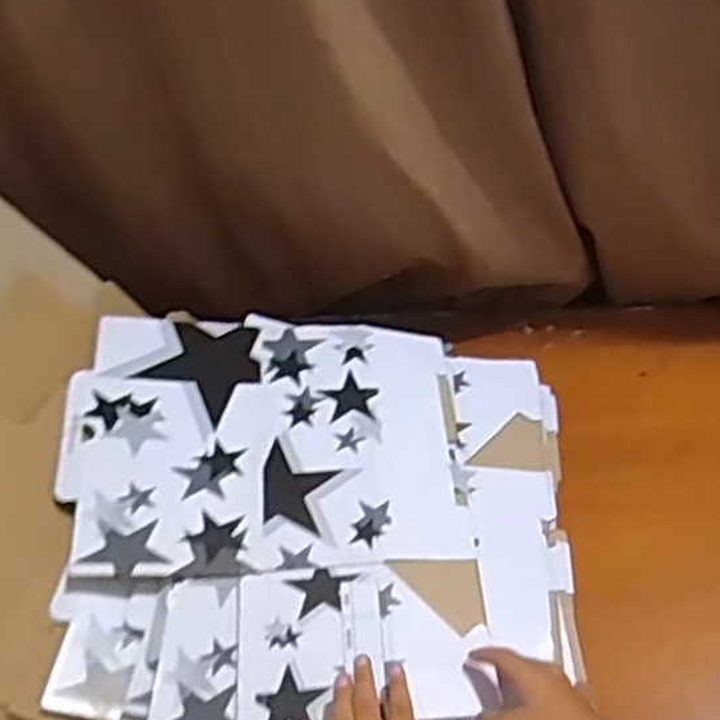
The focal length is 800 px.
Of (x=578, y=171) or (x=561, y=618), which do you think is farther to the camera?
(x=578, y=171)

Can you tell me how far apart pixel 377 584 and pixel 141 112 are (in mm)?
519

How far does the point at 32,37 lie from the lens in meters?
0.860

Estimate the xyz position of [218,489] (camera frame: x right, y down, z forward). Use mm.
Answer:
(-120, 121, 734)

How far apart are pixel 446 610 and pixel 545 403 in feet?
0.941

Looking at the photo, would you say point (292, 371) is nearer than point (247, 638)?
No

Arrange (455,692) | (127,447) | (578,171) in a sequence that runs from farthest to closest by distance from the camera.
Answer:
(578,171) → (127,447) → (455,692)

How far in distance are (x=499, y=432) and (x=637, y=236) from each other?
30.0 centimetres

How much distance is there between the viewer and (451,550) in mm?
697

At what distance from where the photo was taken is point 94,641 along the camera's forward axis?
66.0 centimetres

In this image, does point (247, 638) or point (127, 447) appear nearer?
point (247, 638)

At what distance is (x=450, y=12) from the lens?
0.754 m

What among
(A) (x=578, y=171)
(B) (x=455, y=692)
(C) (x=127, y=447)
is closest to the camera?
(B) (x=455, y=692)

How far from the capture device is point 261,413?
0.794 metres

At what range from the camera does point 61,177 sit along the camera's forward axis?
0.975m

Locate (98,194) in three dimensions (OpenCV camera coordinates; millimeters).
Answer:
(-263, -158, 988)

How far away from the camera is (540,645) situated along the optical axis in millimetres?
629

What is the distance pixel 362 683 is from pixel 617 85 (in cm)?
58.8

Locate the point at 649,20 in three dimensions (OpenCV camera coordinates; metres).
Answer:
(0.258, -0.287, 0.740)

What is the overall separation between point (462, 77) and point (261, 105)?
0.186 metres

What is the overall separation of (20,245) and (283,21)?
1.011 feet

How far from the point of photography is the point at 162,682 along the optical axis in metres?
0.618

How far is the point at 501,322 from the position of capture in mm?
1258
